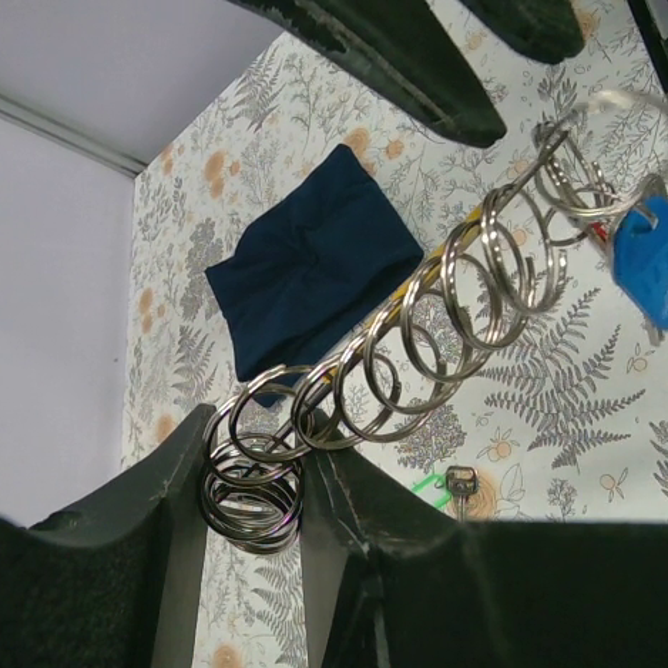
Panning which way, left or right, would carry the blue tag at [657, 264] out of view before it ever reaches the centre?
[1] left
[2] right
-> 1
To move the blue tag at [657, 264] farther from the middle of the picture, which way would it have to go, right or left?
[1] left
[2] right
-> 2
